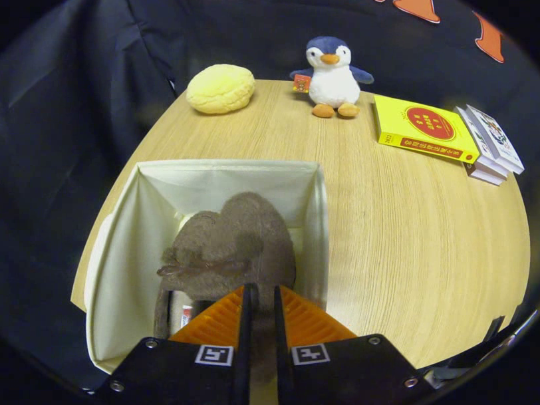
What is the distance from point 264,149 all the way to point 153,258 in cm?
31.2

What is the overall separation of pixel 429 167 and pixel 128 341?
2.053ft

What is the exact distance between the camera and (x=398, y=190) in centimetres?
36.5

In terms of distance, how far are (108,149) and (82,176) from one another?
190 millimetres

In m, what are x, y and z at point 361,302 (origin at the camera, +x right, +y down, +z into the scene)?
(0.138, 0.170, 0.274)

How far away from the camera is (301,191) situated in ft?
0.692

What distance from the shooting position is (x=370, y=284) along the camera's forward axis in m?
0.287

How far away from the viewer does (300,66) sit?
1.953ft

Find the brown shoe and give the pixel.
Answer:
[233,246]

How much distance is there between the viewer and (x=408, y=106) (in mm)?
429

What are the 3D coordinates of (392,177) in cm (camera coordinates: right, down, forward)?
(24.1, -5.6, 38.0)

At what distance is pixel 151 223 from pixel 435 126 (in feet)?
2.008

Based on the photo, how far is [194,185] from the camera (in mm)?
224

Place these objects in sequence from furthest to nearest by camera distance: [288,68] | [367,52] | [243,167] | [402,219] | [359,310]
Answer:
[288,68] → [367,52] → [402,219] → [359,310] → [243,167]

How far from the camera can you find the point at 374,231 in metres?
0.330

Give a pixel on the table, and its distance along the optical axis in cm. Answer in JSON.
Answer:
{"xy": [413, 233], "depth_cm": 32.1}

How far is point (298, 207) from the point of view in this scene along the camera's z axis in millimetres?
236

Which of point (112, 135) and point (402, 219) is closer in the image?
point (402, 219)

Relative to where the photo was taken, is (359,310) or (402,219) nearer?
(359,310)

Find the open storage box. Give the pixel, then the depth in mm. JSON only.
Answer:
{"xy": [120, 246], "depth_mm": 185}
